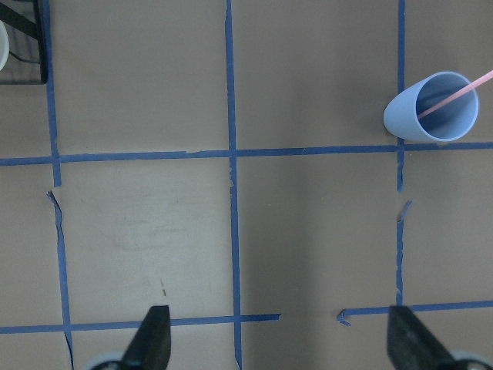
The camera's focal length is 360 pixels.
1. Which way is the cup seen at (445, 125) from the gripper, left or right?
right
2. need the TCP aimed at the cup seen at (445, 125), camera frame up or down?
up
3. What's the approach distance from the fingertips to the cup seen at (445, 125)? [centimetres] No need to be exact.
31 cm
